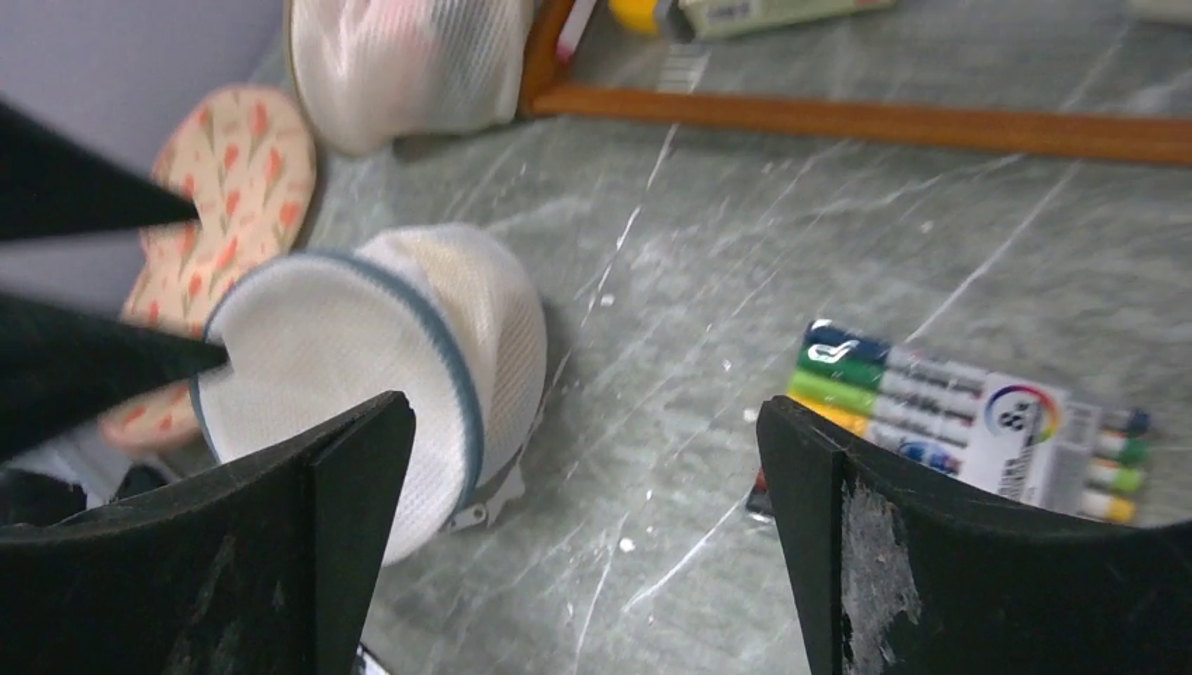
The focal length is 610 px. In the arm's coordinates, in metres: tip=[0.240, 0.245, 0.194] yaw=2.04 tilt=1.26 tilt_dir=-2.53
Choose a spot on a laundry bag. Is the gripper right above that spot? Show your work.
Laundry bag: pixel (408, 315)
Spot straight below the gripper: (747, 491)
Error right in the picture ≈ -0.123 m
Error up in the picture ≈ 0.070 m
Picture right, in the arm's axes = (cos(yaw), sin(yaw)) = (cos(2.04), sin(2.04)) = (-0.452, 0.892)
Picture up, in the arm's axes = (-sin(yaw), cos(yaw)) = (-0.892, -0.452)
Move = error right × picture right + error up × picture up = -0.123 × (-0.452, 0.892) + 0.070 × (-0.892, -0.452) = (-0.007, -0.141) m
New position = tip + move = (0.240, 0.245) + (-0.007, -0.141) = (0.233, 0.104) m
Distance to move = √((-0.007)² + (-0.141)²) = 0.141 m
Lined up (within 0.02 m)? 0.141 ≥ 0.02, so no
